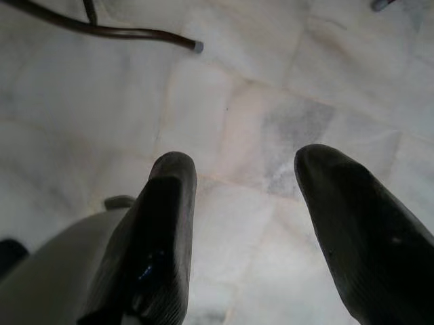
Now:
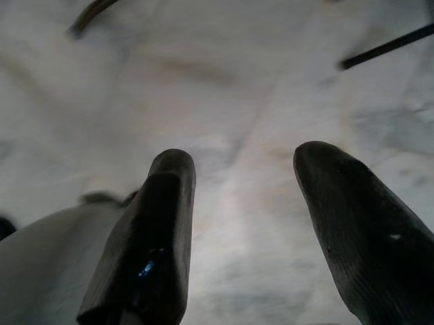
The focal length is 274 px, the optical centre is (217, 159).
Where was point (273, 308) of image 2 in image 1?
out of view
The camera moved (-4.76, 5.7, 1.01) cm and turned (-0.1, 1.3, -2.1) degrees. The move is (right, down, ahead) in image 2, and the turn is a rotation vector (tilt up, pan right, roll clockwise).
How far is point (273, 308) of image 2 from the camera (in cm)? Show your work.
In image 1: out of view, so can't triangulate
Depth ≈ 63.6 cm
